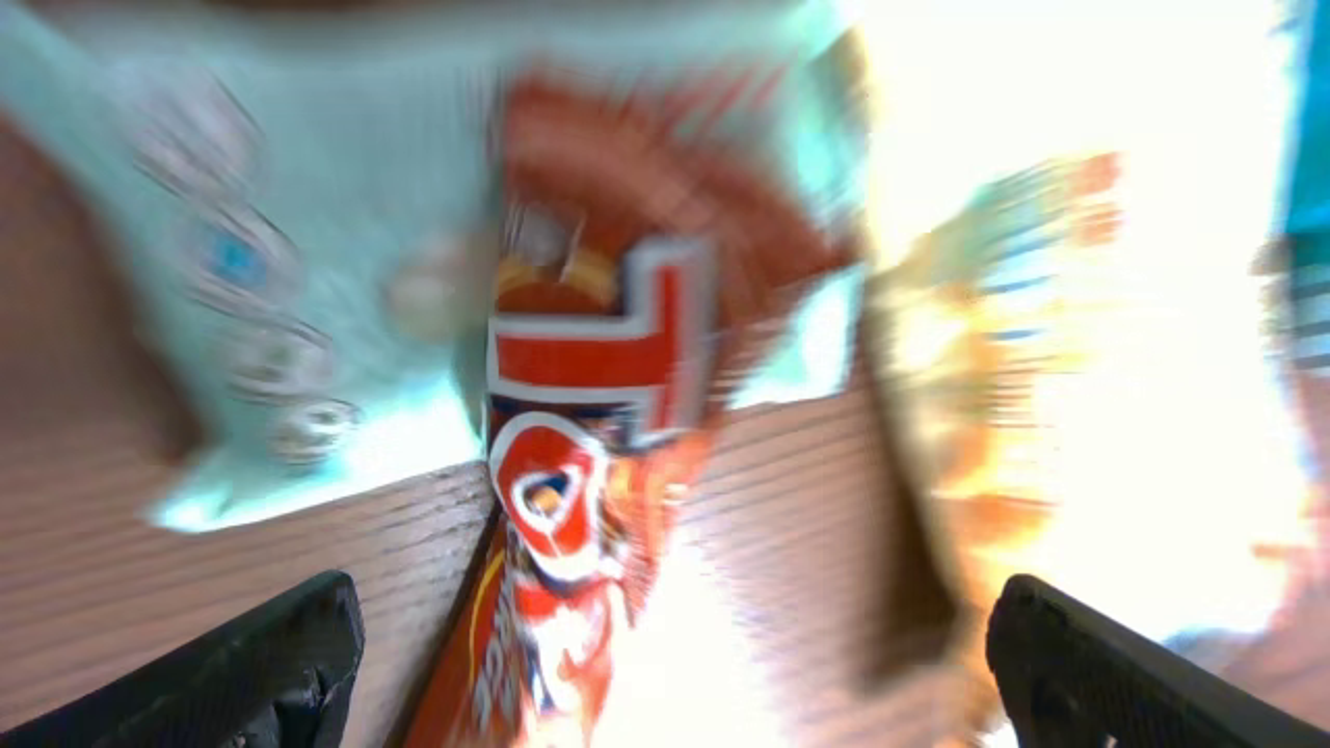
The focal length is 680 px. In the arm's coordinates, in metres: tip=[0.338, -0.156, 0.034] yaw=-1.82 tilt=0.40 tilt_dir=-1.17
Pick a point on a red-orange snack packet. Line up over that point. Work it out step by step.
Red-orange snack packet: at (572, 499)
Spot straight below the gripper: (625, 547)
Error right in the image: about -0.009 m
Error up in the image: about 0.010 m
Image right, in the arm's axes = (cos(yaw), sin(yaw)) = (cos(-1.82), sin(-1.82)) = (-0.247, -0.969)
Image up, in the arm's axes = (-sin(yaw), cos(yaw)) = (0.969, -0.247)
Move = error right * image right + error up * image up = -0.009 * (-0.247, -0.969) + 0.010 * (0.969, -0.247) = (0.012, 0.006) m
New position = tip + move = (0.338, -0.156) + (0.012, 0.006) = (0.350, -0.150) m
Length of the move = sqrt(0.012^2 + 0.006^2) = 0.013 m
Lined up already (within 0.02 m)? 0.013 < 0.02, so yes
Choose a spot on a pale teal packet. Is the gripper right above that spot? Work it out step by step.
Pale teal packet: at (229, 271)
Spot straight below the gripper: (625, 547)
Error right in the image: about -0.060 m
Error up in the image: about 0.046 m
Image right, in the arm's axes = (cos(yaw), sin(yaw)) = (cos(-1.82), sin(-1.82)) = (-0.247, -0.969)
Image up, in the arm's axes = (-sin(yaw), cos(yaw)) = (0.969, -0.247)
Move = error right * image right + error up * image up = -0.060 * (-0.247, -0.969) + 0.046 * (0.969, -0.247) = (0.059, 0.047) m
New position = tip + move = (0.338, -0.156) + (0.059, 0.047) = (0.397, -0.109) m
Length of the move = sqrt(0.059^2 + 0.047^2) = 0.075 m
Lined up (within 0.02 m)? 0.075 >= 0.02, so no
